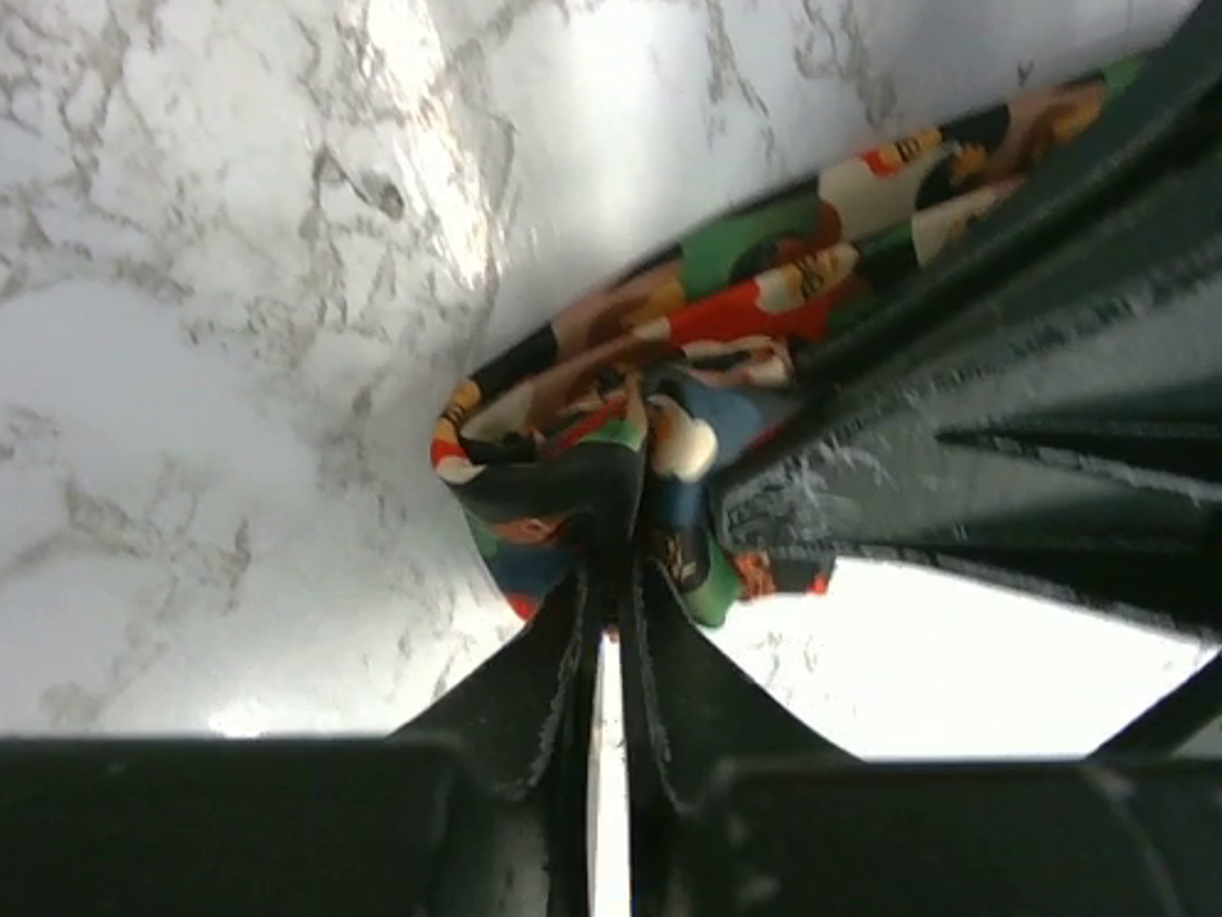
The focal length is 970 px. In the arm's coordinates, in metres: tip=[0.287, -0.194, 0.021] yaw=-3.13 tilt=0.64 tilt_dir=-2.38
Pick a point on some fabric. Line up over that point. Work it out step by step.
Fabric: pixel (583, 446)
Where the gripper would land: (565, 525)
Gap right in the image: about -0.008 m
Gap up in the image: about 0.026 m
Image right, in the arm's axes = (cos(yaw), sin(yaw)) = (cos(-3.13), sin(-3.13)) = (-1.000, -0.012)
Image up, in the arm's axes = (-sin(yaw), cos(yaw)) = (0.012, -1.000)
Move = gap right * image right + gap up * image up = -0.008 * (-1.000, -0.012) + 0.026 * (0.012, -1.000) = (0.008, -0.026) m
Goal = tip + move = (0.287, -0.194) + (0.008, -0.026) = (0.295, -0.220) m
Distance to move = sqrt(0.008^2 + (-0.026)^2) = 0.027 m
Lined up already (within 0.02 m)? 0.027 >= 0.02, so no
